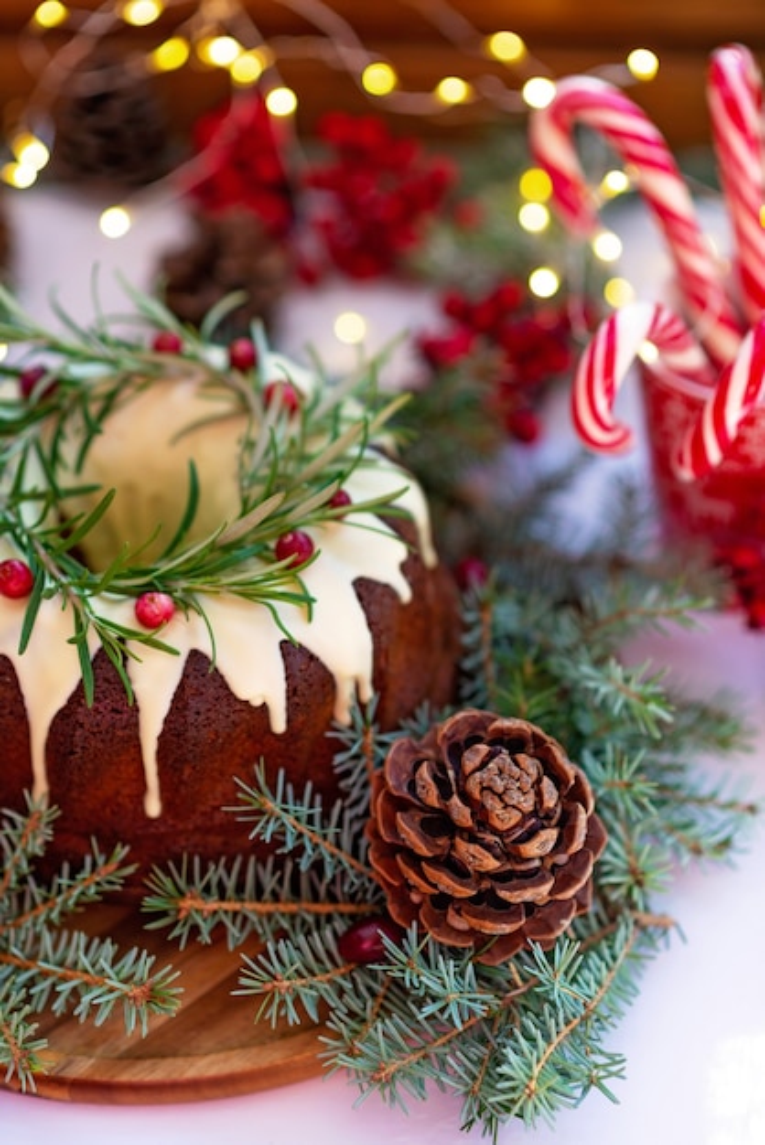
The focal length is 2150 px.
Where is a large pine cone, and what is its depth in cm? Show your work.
Pixel: (484, 834)
Edge pixels: (432, 730), (546, 948)
Apparent span = sqrt((546 - 432)^2 + (948 - 730)^2) = 246 px
Real span ≈ 6.9 cm
Distance from the camera = focal length * real span / apparent span = 2150 * 6.9 / 246 = 60.3 cm
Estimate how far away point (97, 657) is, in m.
0.634
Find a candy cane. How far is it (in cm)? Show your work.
Pixel: (650, 185)
Edge pixels: (559, 83), (738, 346)
Apparent span = sqrt((738 - 559)^2 + (346 - 83)^2) = 318 px
Real span ≈ 11.2 cm
Distance from the camera = focal length * real span / apparent span = 2150 * 11.2 / 318 = 75.7 cm
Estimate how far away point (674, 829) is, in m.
0.671
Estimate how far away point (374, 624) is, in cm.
66.3
